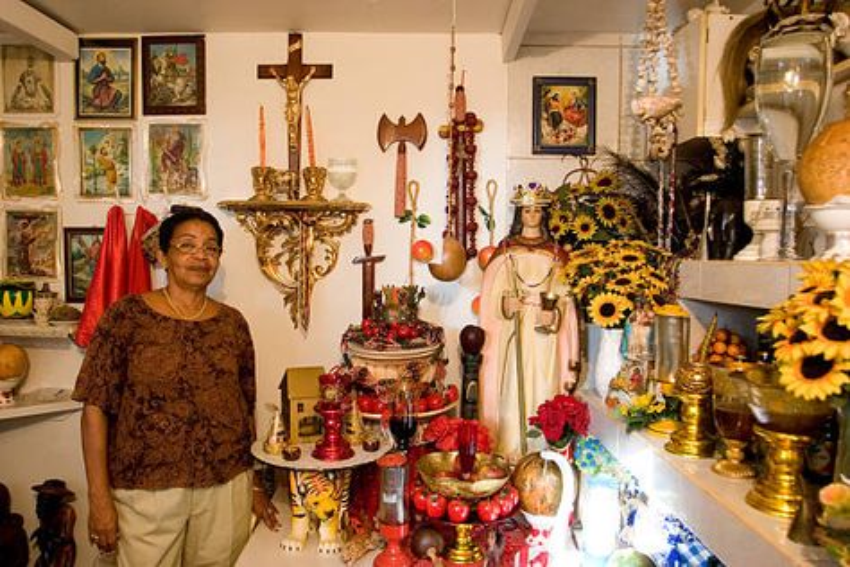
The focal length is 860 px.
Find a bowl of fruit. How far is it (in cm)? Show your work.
Location: (458, 483)
Endpoints: (416, 469), (510, 476)
Span in pixels = √((510 − 416)² + (476 − 469)²) = 94 px
True span ≈ 24.2 cm
Depth = focal length × true span ÷ span in pixels = 860 × 24.2 ÷ 94 = 221.4 cm
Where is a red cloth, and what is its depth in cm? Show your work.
Location: (106, 277)
Endpoints: (85, 347), (122, 210)
Span in pixels = √((122 − 85)² + (347 − 210)²) = 142 px
True span ≈ 47.7 cm
Depth = focal length × true span ÷ span in pixels = 860 × 47.7 ÷ 142 = 288.9 cm
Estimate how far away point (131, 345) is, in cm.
240.3
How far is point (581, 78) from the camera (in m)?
3.011
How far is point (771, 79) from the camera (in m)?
1.865
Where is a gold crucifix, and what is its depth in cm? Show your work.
Location: (294, 92)
Endpoints: (294, 34), (294, 191)
Span in pixels = 191 − 34 = 157 px
True span ≈ 54.0 cm
Depth = focal length × true span ÷ span in pixels = 860 × 54.0 ÷ 157 = 295.8 cm
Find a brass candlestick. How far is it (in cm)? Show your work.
Location: (694, 406)
Endpoints: (689, 456), (714, 316)
Span in pixels = √((714 − 689)² + (456 − 316)²) = 142 px
True span ≈ 32.8 cm
Depth = focal length × true span ÷ span in pixels = 860 × 32.8 ÷ 142 = 198.6 cm
